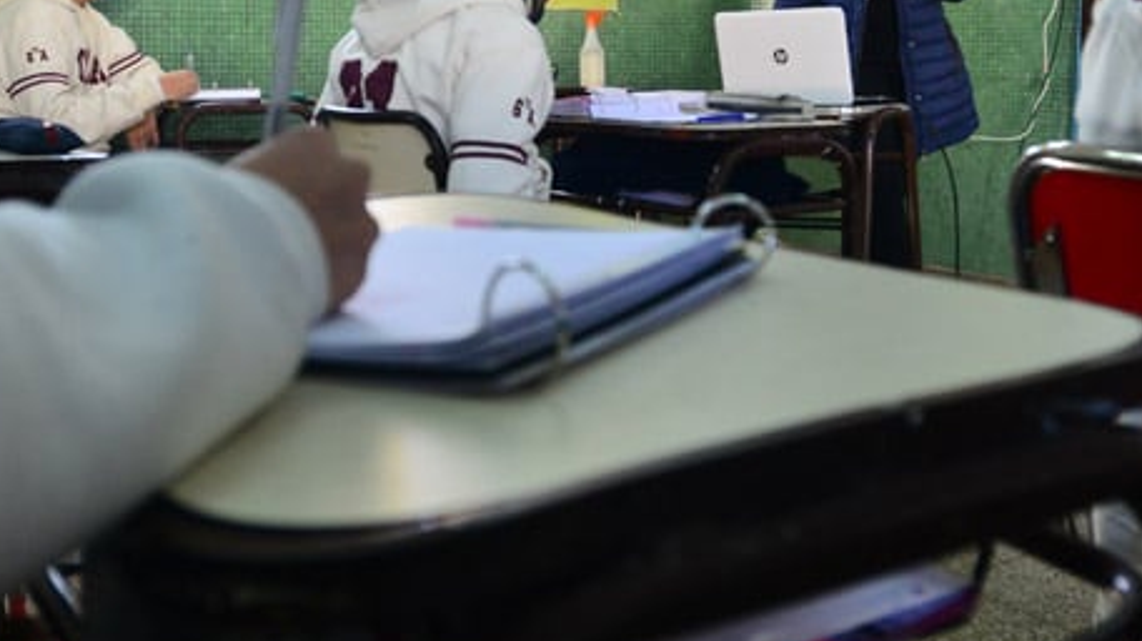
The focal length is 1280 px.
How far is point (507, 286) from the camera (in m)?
0.548
